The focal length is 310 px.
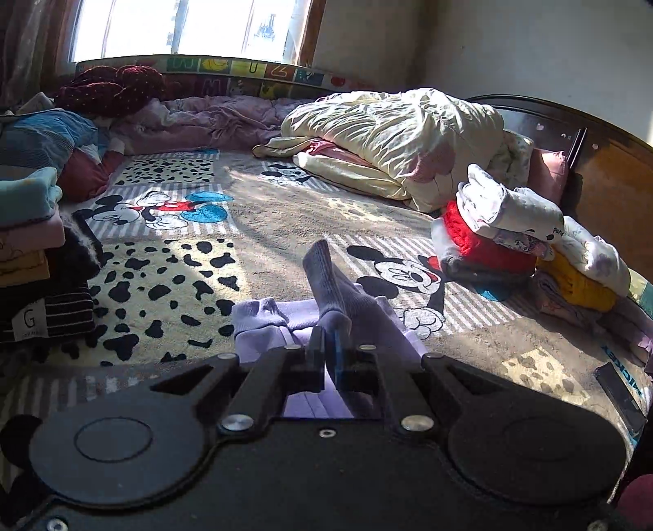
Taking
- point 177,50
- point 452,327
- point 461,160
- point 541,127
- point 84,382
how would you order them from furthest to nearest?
1. point 177,50
2. point 541,127
3. point 461,160
4. point 452,327
5. point 84,382

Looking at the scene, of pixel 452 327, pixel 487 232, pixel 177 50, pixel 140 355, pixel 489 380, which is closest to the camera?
pixel 489 380

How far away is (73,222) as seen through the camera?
28.9cm

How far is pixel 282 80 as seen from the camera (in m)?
1.396

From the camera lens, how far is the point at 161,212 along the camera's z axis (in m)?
0.549

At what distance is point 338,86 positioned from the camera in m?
1.525

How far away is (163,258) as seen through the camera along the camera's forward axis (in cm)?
42.3

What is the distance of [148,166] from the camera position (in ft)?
2.600

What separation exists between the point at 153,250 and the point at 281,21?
1.543 meters

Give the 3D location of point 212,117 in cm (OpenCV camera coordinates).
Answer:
(-47.8, -60.5, 109.3)

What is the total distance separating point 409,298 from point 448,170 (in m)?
0.537

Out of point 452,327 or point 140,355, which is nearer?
point 140,355

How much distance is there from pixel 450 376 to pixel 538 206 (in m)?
0.549

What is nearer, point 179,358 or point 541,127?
point 179,358

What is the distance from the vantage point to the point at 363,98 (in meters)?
1.071

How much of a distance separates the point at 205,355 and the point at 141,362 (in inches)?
2.86

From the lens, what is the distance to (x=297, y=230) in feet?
1.919

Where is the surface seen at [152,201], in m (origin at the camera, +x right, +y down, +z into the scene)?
(-0.399, -0.141, 0.601)

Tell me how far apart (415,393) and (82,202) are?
783 millimetres

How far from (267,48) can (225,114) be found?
0.605 meters

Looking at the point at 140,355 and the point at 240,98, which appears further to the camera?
the point at 240,98

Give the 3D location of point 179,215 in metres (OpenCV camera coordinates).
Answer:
(-0.295, -0.094, 0.549)

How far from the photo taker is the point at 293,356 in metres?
0.103
